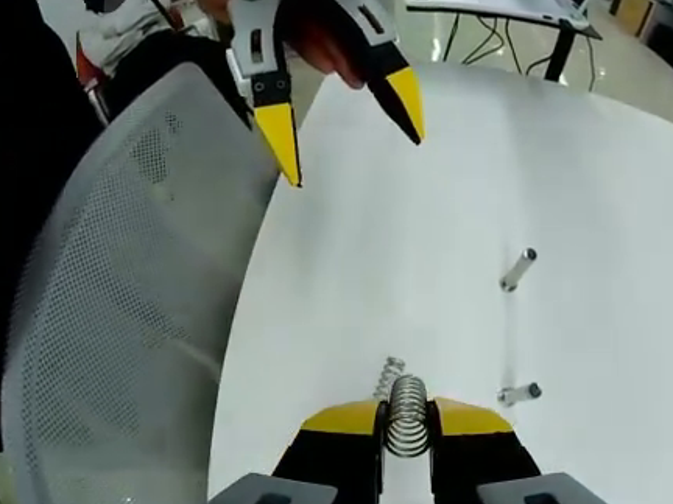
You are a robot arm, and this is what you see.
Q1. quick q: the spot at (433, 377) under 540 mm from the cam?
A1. Yes.

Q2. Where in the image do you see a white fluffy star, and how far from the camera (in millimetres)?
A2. Can't see any white fluffy star.

